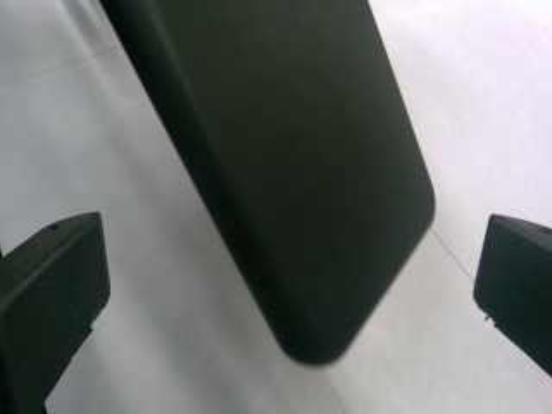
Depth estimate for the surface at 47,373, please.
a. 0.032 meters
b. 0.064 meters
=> b
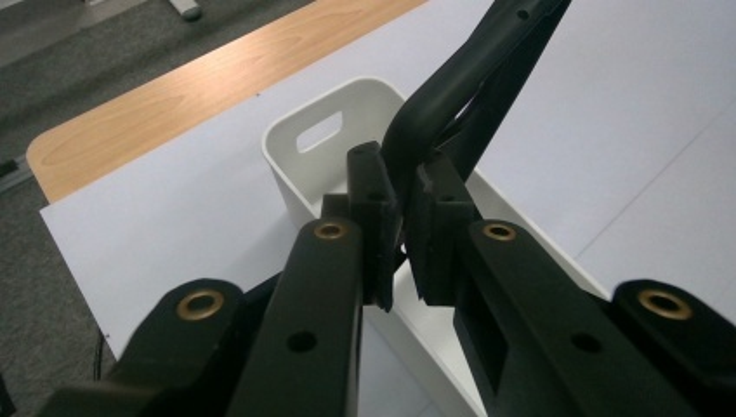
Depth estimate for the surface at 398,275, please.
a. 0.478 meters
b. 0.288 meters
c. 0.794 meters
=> b
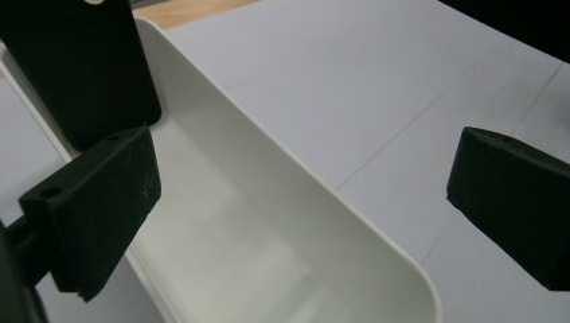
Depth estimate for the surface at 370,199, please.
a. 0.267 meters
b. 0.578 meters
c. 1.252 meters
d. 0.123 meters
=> a
